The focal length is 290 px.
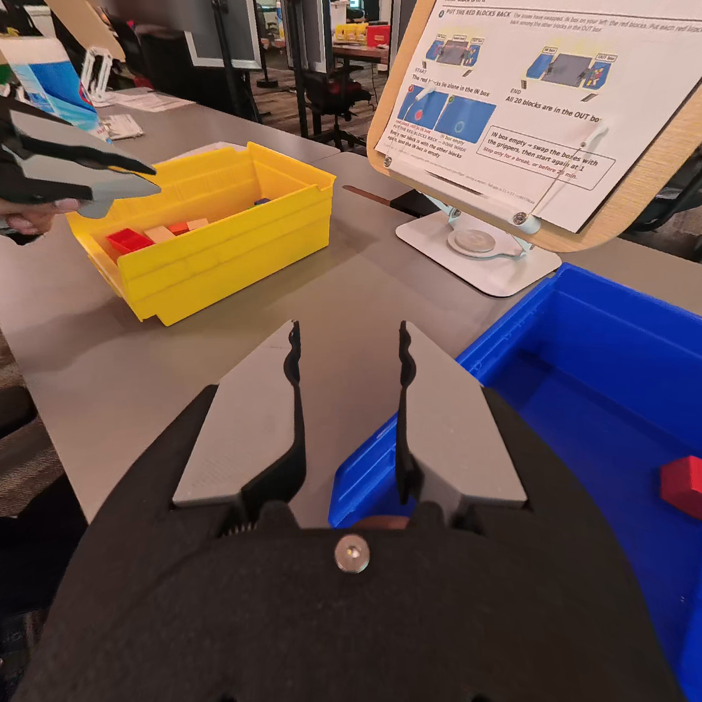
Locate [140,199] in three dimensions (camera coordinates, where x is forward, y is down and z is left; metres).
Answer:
(0.424, -0.218, 0.303)

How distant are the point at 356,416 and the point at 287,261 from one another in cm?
26.3

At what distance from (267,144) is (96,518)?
97.5cm

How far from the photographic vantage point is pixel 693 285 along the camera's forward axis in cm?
41.6

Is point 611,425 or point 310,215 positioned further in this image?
point 310,215

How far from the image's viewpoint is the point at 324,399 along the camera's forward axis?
295 mm

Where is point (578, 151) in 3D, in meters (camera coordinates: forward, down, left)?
(0.270, -0.183, -0.208)

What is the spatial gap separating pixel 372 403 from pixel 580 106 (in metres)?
0.332

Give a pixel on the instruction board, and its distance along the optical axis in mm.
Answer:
(550, 95), 280 mm

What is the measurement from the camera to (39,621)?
0.816 feet

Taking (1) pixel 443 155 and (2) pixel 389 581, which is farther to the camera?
(1) pixel 443 155

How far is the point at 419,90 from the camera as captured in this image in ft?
1.193

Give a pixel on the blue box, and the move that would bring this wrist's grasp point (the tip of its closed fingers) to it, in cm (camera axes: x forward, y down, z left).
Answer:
[592,379], offset (14.7, 4.4, -24.6)

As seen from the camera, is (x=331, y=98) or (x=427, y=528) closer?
(x=427, y=528)

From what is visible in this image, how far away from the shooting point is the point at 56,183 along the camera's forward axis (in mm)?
247

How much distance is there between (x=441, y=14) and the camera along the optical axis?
1.107 ft

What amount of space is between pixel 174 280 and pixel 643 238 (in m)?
2.719

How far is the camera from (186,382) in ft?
1.007

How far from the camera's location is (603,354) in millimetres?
282
